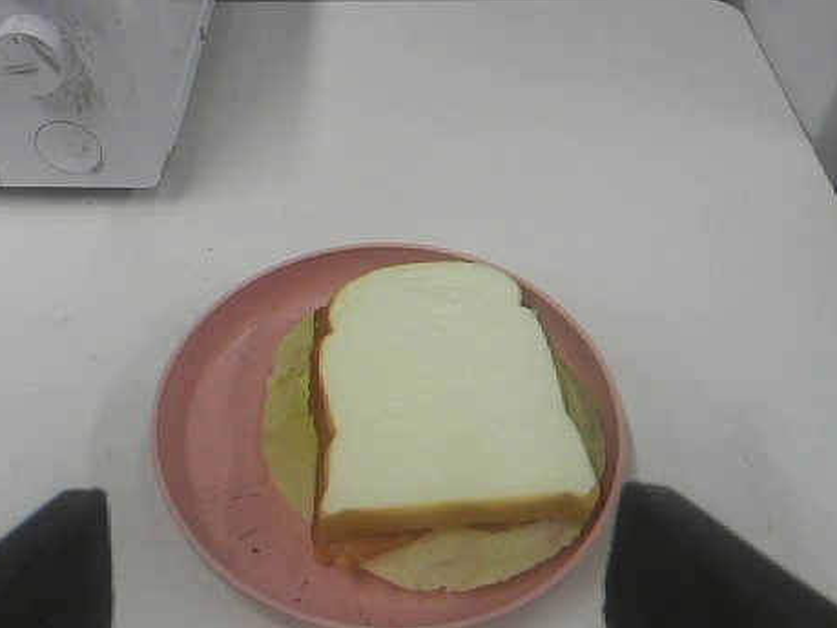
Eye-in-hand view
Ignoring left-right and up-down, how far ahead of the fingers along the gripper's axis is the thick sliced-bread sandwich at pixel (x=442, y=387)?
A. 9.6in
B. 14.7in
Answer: A
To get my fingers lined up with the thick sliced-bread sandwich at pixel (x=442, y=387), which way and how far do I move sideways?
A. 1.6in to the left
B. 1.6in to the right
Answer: B
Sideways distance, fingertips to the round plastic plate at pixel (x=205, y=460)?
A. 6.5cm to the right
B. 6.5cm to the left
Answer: B
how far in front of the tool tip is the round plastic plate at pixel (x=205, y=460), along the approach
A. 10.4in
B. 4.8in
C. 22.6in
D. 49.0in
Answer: A
